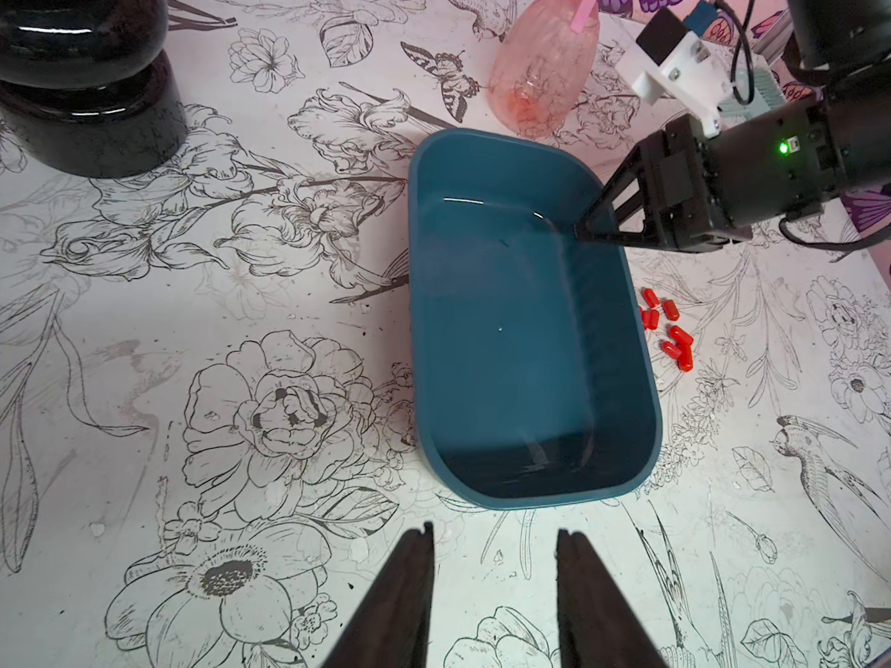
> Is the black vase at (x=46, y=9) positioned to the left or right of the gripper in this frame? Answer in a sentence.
Aligning the TCP with the black vase at (x=46, y=9) requires a shift to the left.
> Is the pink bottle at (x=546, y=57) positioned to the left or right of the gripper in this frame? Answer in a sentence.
Aligning the TCP with the pink bottle at (x=546, y=57) requires a shift to the right.
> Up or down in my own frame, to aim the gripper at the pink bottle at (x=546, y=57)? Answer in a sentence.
In gripper coordinates, pointing straight at the pink bottle at (x=546, y=57) requires the gripper to move up.
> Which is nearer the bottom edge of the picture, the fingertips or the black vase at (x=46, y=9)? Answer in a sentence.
The fingertips are nearer the bottom of the picture than the black vase at (x=46, y=9).
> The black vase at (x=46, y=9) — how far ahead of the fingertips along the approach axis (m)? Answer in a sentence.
The remaining forward travel before the fingers are even with the black vase at (x=46, y=9) is 0.17 metres.
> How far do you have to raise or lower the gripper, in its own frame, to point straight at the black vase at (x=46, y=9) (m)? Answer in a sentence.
For the arm to point straight at the black vase at (x=46, y=9), its up/down shift in the gripper's frame is 0.11 metres up.
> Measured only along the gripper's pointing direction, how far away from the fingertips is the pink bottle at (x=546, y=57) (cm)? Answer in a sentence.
Counting only the direction the gripper points, the pink bottle at (x=546, y=57) is ahead of the jaw tips by 33 centimetres.
